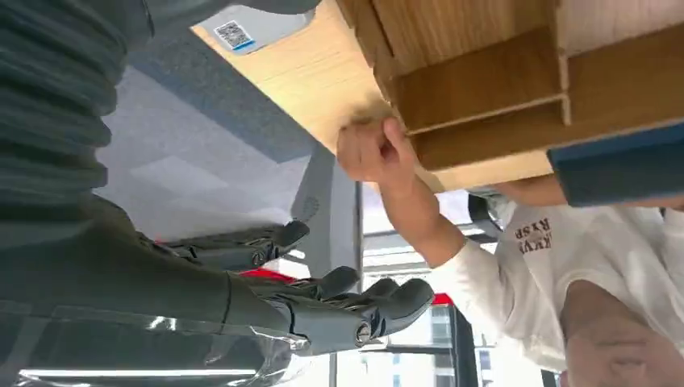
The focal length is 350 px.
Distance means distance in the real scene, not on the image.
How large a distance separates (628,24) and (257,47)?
0.259m

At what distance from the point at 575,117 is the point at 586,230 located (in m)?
0.631

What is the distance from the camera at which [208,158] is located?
2.079 meters

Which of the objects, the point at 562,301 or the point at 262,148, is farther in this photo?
the point at 262,148

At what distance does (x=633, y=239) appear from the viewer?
2.134 ft

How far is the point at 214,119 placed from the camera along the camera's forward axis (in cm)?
170.8

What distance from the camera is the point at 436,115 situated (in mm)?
233

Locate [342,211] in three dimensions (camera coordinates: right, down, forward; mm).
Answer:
(-1, 67, 1492)

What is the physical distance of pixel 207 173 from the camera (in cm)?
226.1

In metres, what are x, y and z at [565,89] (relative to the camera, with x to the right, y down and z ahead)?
(0.128, -0.061, 0.198)

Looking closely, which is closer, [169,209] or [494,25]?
[494,25]

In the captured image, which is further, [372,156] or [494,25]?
[372,156]

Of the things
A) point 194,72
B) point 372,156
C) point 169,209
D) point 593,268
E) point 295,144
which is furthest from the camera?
point 169,209

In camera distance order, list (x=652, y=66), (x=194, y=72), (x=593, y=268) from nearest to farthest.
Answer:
(x=652, y=66) → (x=593, y=268) → (x=194, y=72)

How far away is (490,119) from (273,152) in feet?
6.003

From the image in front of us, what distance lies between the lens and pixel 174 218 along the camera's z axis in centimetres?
307.2

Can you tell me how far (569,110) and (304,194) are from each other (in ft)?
4.090

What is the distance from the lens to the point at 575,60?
227 millimetres

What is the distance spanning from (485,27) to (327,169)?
120.9 centimetres

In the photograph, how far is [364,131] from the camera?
1.407 feet

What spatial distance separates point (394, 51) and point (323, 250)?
1.101m

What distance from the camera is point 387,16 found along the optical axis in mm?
228

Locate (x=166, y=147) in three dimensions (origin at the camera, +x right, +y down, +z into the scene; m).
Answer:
(-0.998, -0.277, 1.969)
